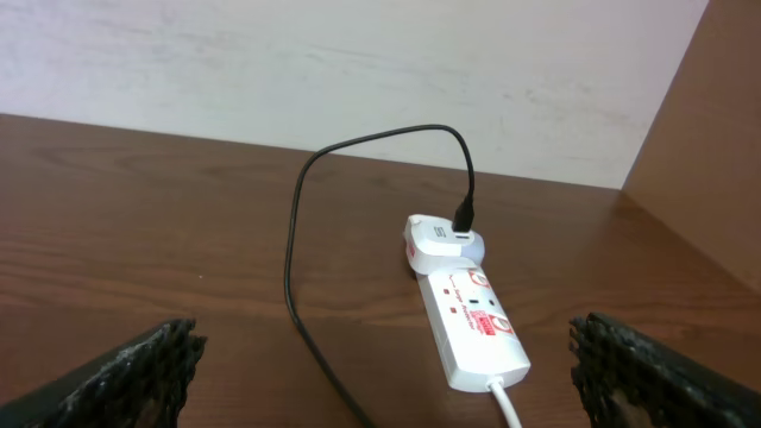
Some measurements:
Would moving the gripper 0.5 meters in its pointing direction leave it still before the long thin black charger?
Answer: no
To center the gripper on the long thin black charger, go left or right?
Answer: right
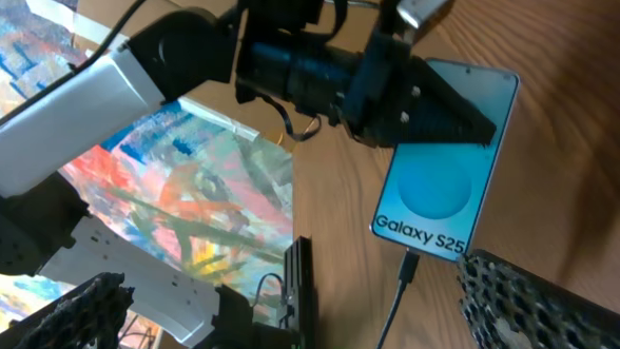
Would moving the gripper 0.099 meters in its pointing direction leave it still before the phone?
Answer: yes
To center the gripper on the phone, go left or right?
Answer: right
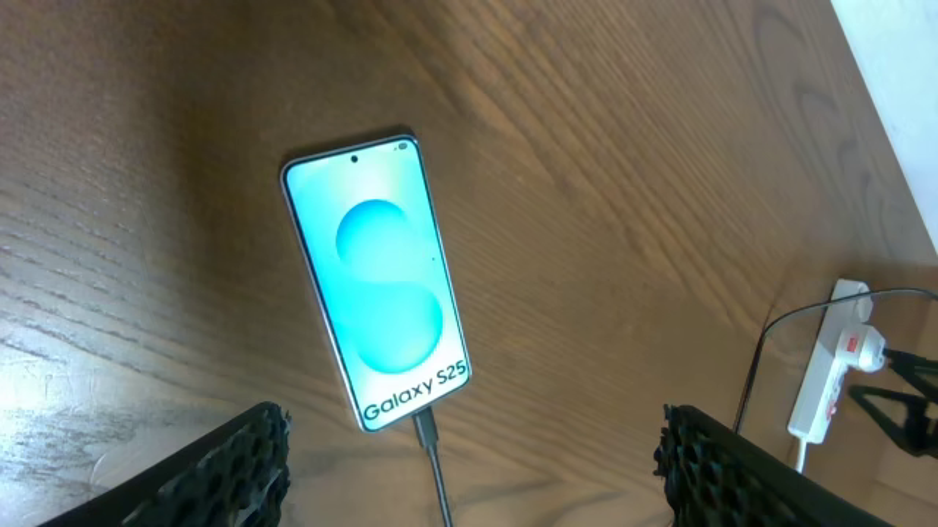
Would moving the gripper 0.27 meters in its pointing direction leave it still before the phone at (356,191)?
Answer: no
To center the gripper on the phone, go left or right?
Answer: left
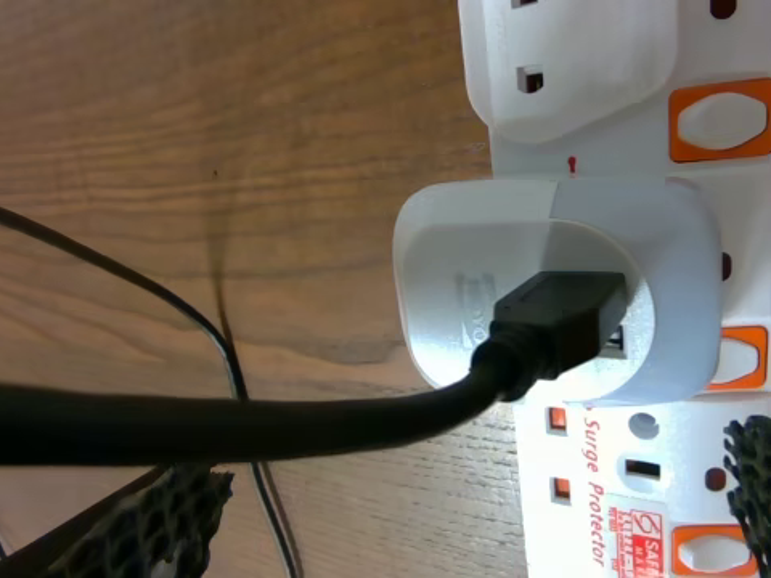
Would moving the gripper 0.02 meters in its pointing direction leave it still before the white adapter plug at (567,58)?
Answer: yes
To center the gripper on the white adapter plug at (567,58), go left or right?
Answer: right
